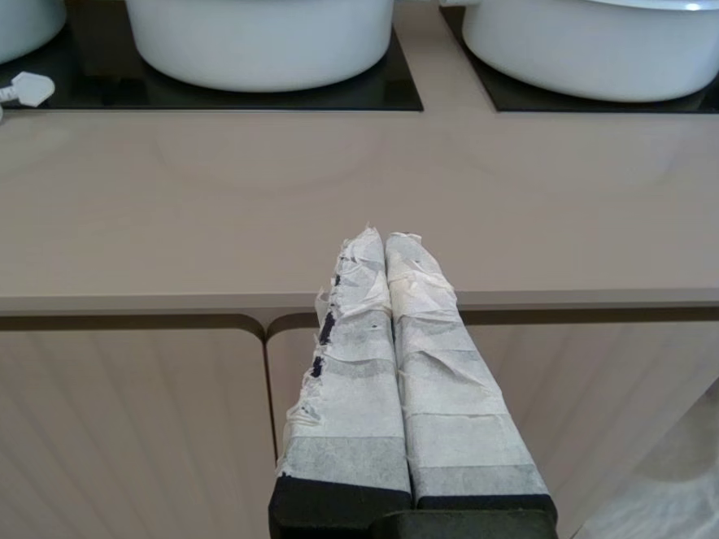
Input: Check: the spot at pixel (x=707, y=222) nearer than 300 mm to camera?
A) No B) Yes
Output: A
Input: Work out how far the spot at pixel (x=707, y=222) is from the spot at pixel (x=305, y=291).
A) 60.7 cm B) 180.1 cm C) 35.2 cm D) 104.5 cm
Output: C
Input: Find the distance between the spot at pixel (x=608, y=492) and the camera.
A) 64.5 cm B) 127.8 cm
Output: A
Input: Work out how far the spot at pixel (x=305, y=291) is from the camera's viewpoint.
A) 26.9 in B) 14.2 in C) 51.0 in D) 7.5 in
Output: B
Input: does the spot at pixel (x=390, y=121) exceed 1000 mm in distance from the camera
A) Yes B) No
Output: B
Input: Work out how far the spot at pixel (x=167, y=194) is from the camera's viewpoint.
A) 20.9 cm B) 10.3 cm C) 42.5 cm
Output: C
